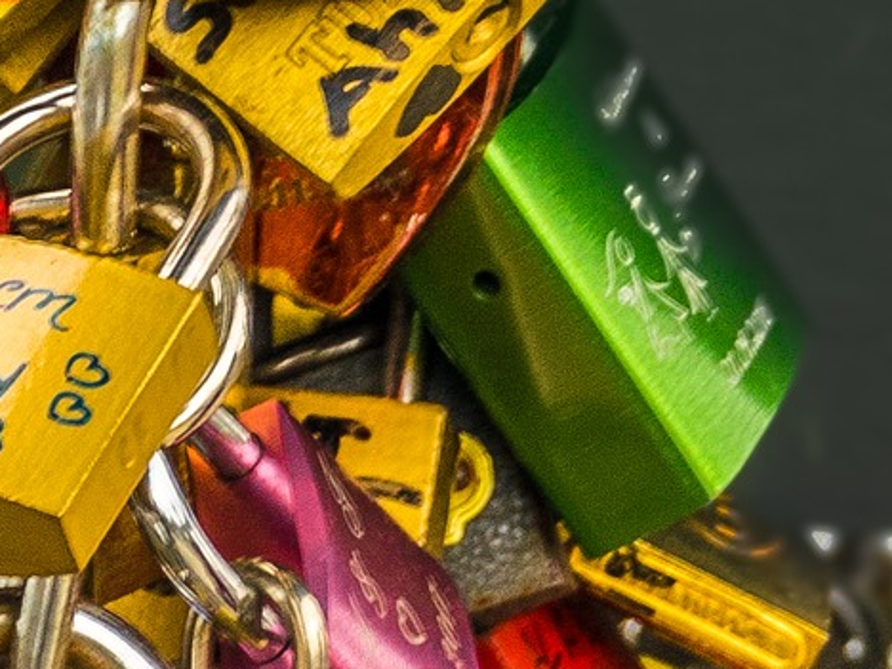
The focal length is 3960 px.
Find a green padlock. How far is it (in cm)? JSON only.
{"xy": [605, 292], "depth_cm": 38.9}
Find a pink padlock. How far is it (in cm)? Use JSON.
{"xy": [364, 628], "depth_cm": 35.5}
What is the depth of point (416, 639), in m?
0.363
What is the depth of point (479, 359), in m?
0.394
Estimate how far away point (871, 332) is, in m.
0.522
